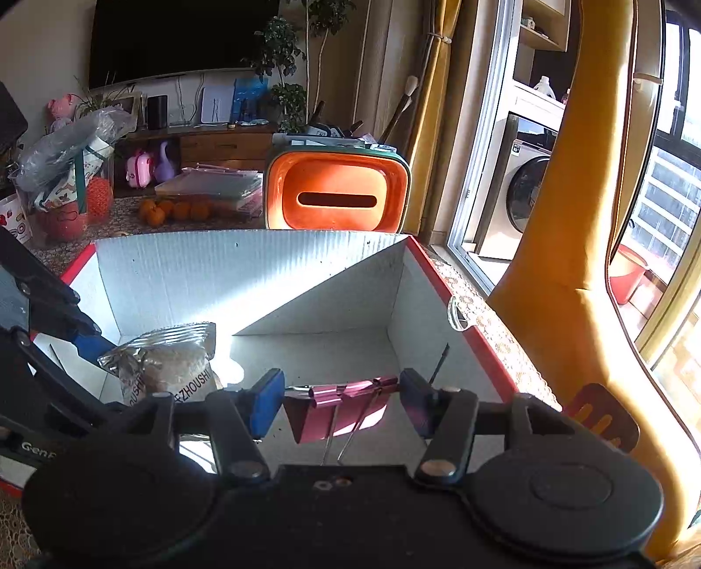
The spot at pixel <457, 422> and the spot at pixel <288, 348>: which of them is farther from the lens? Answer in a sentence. It would be the spot at pixel <288, 348>.
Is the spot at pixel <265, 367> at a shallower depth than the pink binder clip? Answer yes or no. no
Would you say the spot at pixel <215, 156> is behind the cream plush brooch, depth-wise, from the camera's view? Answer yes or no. I can't tell, because I don't see any cream plush brooch.
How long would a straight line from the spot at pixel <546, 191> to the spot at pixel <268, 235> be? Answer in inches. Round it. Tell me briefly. 18in or so.
